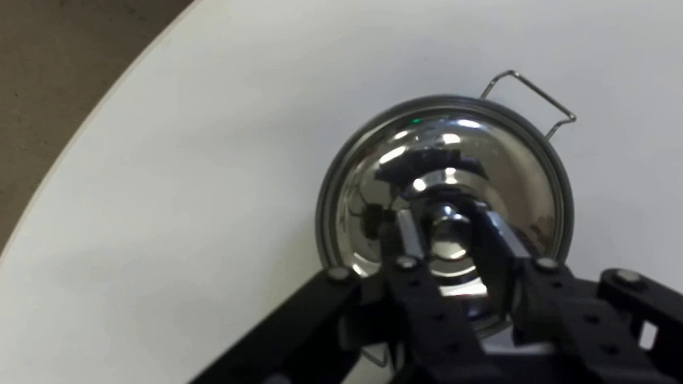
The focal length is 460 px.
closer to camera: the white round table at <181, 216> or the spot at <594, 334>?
The spot at <594, 334>, it seems.

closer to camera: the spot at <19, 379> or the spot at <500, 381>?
The spot at <500, 381>, it seems.

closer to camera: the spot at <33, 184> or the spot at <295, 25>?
The spot at <295, 25>, it seems.

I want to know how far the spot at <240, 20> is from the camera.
8.4 inches or so.

